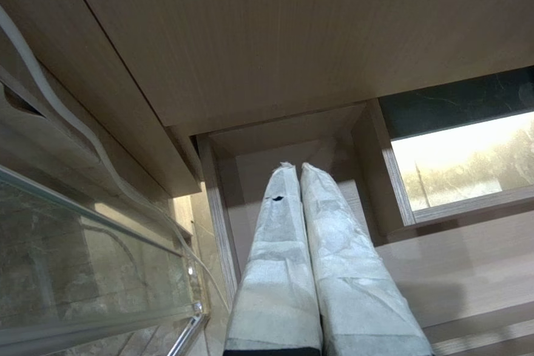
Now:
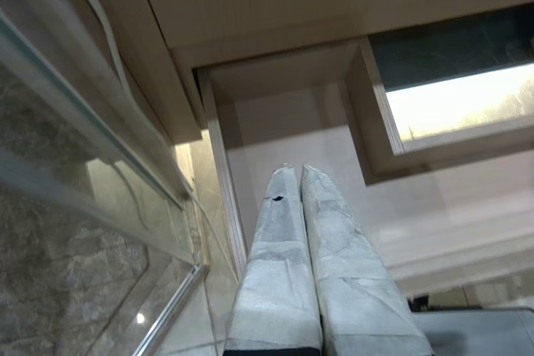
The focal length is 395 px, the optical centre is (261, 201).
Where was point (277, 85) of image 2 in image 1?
[280, 140]
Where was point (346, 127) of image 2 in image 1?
[352, 182]
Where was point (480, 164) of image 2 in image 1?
[492, 221]
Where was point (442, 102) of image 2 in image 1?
[452, 152]
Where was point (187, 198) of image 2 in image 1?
[186, 243]
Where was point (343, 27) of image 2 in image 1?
[351, 95]
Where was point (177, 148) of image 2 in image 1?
[175, 200]
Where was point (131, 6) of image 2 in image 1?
[123, 97]
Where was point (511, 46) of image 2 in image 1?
[524, 90]
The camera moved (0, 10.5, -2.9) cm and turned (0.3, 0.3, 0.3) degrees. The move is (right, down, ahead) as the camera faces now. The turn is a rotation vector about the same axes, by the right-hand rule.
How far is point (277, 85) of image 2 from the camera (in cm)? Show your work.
Same point in image 1: (280, 140)
Lens distortion: small
Without the rotation = (280, 140) rotated by (-0.3, -0.3, -0.3) degrees = (278, 142)
Shift in y = 142 - 85 = 57 px
Pixels from centre = 142 - 201 = -59 px
Depth = (focal length · move down - pixels from centre · move ahead) / shift = (395 · 10.5 - (-59) · (-2.9)) / 57 = (4147.5 - 171.1) / 57 = 3976.4 / 57 = 69.8 cm
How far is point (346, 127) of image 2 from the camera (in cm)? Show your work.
Same point in image 1: (352, 182)
Lens distortion: small
Without the rotation = (352, 182) rotated by (-0.3, -0.3, -0.3) degrees = (350, 184)
Shift in y = 184 - 127 = 57 px
Pixels from centre = 184 - 201 = -17 px
Depth = (focal length · move down - pixels from centre · move ahead) / shift = (395 · 10.5 - (-17) · (-2.9)) / 57 = (4147.5 - 49.3) / 57 = 4098.2 / 57 = 71.9 cm
